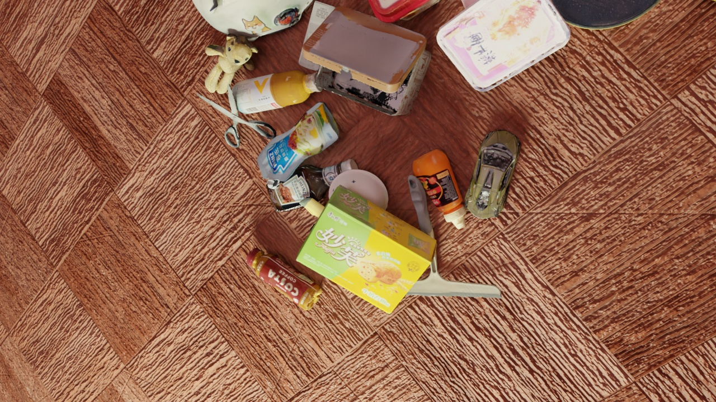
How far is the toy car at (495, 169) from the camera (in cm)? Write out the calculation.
Edges: (506, 130), (479, 218)
Actual size ≈ 16.0 cm
Apparent size = √((506 - 479)² + (218 - 130)²) = 92 px
Focal length ≈ 510 px
Depth = focal length · actual size / apparent size = 510 · 16.0 / 92 = 88.7 cm
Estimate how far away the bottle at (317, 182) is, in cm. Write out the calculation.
Edges: (270, 198), (357, 166)
Actual size ≈ 18.9 cm
Apparent size = √((357 - 270)² + (198 - 166)²) = 93 px
Depth = focal length · actual size / apparent size = 510 · 18.9 / 93 = 103.6 cm
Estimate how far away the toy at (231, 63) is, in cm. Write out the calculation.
Edges: (226, 35), (226, 92)
Actual size ≈ 11.5 cm
Apparent size = 92 - 35 = 57 px
Depth = focal length · actual size / apparent size = 510 · 11.5 / 57 = 102.9 cm
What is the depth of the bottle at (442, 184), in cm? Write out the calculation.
Edges: (424, 153), (461, 228)
Actual size ≈ 15.0 cm
Apparent size = √((461 - 424)² + (228 - 153)²) = 84 px
Depth = focal length · actual size / apparent size = 510 · 15.0 / 84 = 91.1 cm
